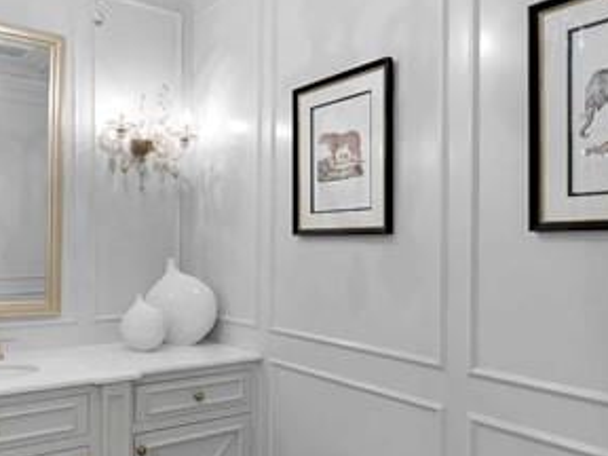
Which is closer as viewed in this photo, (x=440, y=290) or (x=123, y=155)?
(x=440, y=290)

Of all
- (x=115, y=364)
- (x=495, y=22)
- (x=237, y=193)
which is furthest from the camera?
(x=237, y=193)

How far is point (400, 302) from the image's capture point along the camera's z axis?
205 centimetres

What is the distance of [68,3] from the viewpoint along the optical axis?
2.66 meters

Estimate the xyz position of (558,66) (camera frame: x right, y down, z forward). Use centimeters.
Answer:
(62, -40, 168)

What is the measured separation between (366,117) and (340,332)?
2.53 ft

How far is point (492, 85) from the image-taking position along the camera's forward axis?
1835 mm

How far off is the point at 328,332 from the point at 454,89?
0.95m

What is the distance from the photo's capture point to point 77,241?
267cm

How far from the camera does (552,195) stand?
66.2 inches

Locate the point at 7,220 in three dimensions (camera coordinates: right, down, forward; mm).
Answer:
(-1297, -35, 2446)

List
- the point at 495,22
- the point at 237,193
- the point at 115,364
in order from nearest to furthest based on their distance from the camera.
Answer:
the point at 495,22, the point at 115,364, the point at 237,193

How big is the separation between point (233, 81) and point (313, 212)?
2.80 feet

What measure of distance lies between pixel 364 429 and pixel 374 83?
120 cm

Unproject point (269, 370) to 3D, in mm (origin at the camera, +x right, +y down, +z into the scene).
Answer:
(-162, 613, 2566)

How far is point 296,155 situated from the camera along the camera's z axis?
2.47 meters

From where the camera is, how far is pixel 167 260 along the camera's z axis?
9.68 feet

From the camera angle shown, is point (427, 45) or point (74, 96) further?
point (74, 96)

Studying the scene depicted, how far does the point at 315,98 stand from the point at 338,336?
913 millimetres

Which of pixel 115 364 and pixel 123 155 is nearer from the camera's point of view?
pixel 115 364

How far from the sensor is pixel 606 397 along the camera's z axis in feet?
5.10

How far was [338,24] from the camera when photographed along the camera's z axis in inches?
91.3

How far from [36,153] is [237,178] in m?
0.91
